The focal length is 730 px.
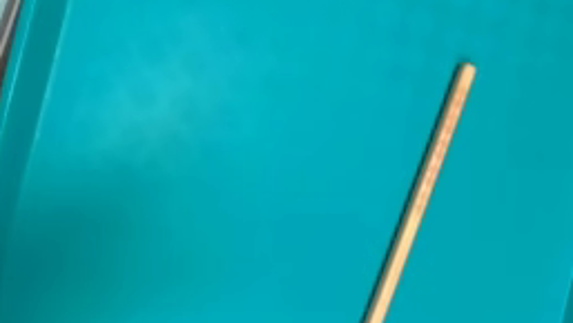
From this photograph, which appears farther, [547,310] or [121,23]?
[547,310]

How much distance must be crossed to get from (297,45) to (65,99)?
0.332ft

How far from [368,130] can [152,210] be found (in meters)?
0.103

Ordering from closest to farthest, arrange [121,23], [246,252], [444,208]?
[121,23] < [246,252] < [444,208]

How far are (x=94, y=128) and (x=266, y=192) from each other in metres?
0.078

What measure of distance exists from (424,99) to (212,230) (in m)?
0.115

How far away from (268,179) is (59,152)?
0.292 ft

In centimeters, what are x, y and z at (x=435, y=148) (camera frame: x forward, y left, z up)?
(34.2, -6.8, 0.6)

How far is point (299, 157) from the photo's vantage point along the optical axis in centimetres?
31.8

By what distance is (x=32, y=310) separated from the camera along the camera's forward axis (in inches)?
11.01

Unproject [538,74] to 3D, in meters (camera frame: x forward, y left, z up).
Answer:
(0.361, -0.121, 0.042)

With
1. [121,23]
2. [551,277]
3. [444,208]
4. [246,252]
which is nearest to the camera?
[121,23]

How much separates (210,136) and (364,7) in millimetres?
91

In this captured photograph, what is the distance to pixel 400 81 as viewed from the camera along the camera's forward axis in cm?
33.3

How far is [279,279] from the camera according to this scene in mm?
318

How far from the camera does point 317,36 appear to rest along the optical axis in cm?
31.7

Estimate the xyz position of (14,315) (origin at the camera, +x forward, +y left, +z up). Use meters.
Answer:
(0.277, 0.107, -0.060)

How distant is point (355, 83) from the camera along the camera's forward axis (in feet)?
1.068

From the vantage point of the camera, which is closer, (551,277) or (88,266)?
(88,266)

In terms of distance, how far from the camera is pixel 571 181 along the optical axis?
1.223 feet

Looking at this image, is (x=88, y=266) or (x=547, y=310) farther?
(x=547, y=310)

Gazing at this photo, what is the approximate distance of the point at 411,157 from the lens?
0.338 metres

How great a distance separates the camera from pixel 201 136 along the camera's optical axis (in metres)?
0.301
